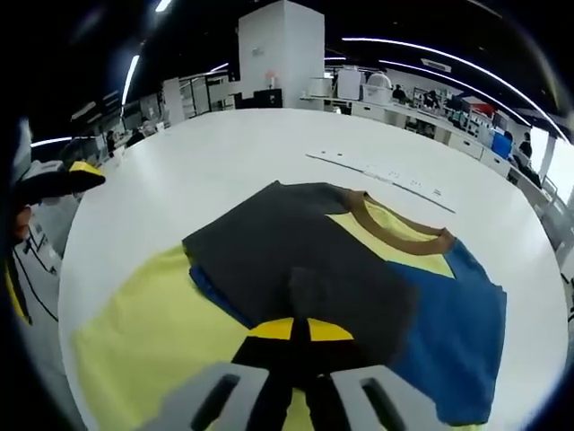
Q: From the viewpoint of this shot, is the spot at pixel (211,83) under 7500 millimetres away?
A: yes
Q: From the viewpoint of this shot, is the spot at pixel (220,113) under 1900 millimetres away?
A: yes
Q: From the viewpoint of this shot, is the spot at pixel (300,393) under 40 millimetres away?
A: no
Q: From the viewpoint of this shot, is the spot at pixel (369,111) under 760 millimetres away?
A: no
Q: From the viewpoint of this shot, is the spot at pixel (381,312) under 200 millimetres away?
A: yes
